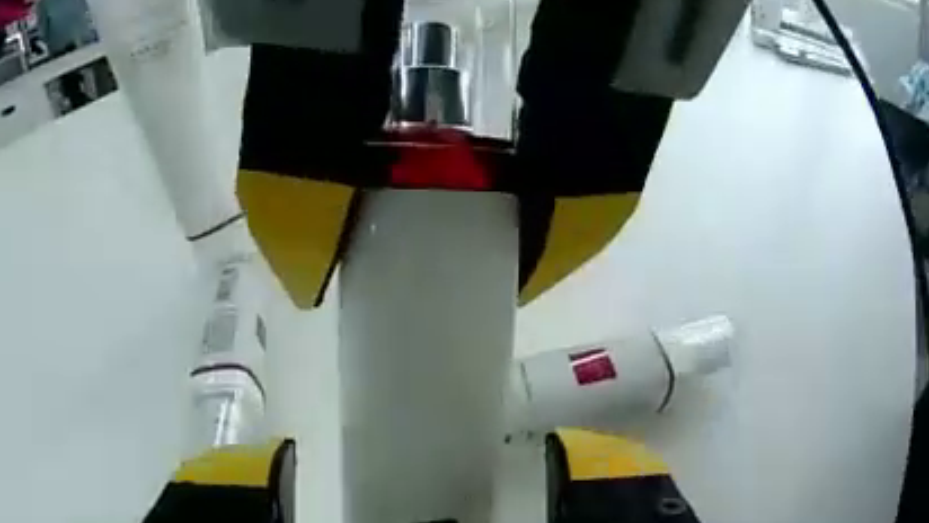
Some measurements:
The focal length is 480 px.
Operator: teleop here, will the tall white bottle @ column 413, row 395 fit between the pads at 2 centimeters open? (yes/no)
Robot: No.
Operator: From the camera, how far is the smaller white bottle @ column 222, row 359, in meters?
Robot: From where the picture was taken, the smaller white bottle @ column 222, row 359 is about 0.182 meters away.
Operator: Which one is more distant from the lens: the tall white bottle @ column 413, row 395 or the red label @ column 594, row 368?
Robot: Depth comparison of the tall white bottle @ column 413, row 395 and the red label @ column 594, row 368: the farther is the red label.
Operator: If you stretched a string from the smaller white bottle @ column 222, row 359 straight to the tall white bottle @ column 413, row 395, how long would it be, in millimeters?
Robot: The distance of the smaller white bottle @ column 222, row 359 from the tall white bottle @ column 413, row 395 is about 120 millimeters.
